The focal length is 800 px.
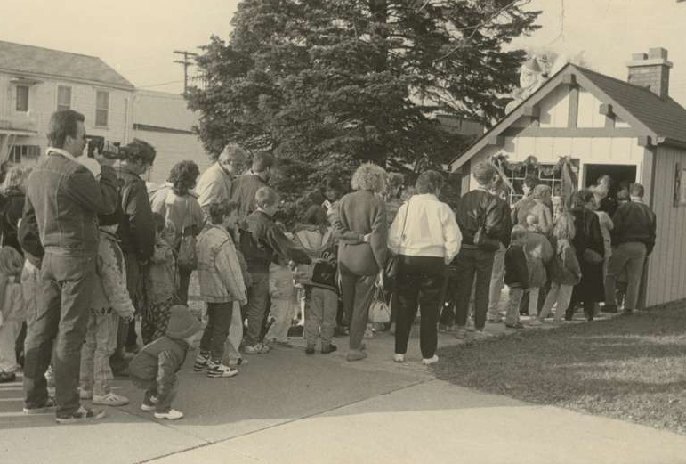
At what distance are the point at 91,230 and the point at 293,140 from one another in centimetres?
1827

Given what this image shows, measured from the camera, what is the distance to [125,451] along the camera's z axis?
5.04 metres

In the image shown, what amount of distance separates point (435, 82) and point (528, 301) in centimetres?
1378

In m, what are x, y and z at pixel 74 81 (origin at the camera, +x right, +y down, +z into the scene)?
(-13.56, -7.59, 40.83)

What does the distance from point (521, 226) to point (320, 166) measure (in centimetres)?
1286

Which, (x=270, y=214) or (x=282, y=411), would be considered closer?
(x=282, y=411)

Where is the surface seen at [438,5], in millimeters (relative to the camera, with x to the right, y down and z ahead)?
(2705, -6409, 22600)

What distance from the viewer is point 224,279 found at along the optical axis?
6.85 metres

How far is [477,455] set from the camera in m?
5.24

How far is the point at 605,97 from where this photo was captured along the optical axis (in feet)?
44.8

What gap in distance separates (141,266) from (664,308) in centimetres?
1001

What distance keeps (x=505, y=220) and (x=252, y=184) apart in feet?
9.67

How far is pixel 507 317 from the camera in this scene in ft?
34.5

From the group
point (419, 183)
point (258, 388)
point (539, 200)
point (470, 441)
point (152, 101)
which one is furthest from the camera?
point (152, 101)

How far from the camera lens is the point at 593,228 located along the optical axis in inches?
450

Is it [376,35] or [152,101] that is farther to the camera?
[152,101]

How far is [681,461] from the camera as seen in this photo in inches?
207

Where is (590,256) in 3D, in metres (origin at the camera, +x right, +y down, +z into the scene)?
(3.58, 0.35, 11.40)

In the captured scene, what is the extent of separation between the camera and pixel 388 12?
23.4 meters

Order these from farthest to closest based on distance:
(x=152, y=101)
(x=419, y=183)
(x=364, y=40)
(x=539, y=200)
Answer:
(x=152, y=101) > (x=364, y=40) > (x=539, y=200) > (x=419, y=183)

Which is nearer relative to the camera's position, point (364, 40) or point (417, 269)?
point (417, 269)

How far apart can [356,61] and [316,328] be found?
15351 millimetres

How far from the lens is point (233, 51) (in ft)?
85.0
